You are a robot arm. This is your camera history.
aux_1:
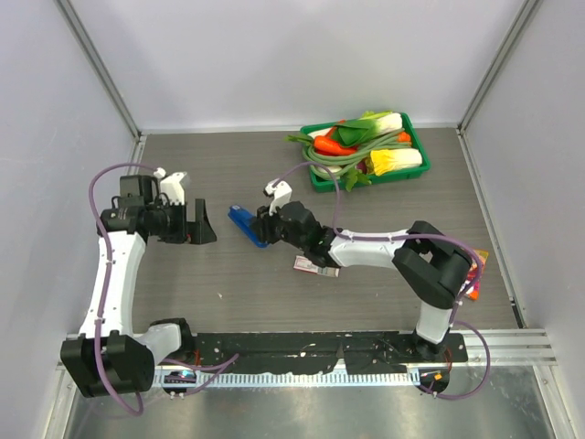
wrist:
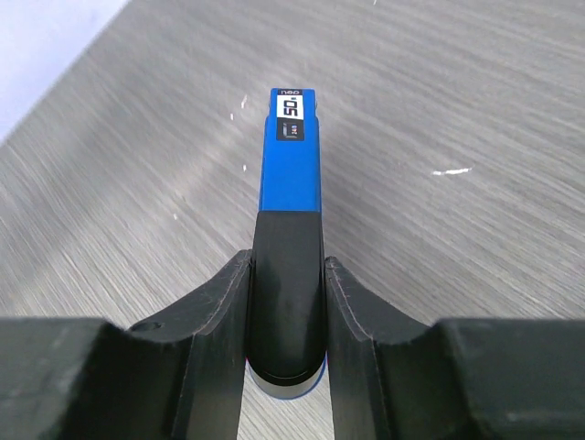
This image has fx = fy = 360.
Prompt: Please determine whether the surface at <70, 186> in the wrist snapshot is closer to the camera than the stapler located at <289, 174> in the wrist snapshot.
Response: No.

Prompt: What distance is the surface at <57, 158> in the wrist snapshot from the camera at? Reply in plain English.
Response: I'd estimate 37.8 centimeters.

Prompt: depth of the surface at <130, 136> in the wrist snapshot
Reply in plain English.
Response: It's roughly 35.4 centimeters from the lens.

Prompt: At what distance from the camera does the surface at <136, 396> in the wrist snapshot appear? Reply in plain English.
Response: Somewhere near 4.7 centimeters.

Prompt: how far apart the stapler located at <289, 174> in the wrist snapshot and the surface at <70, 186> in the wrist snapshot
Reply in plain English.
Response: Approximately 30.4 centimeters.

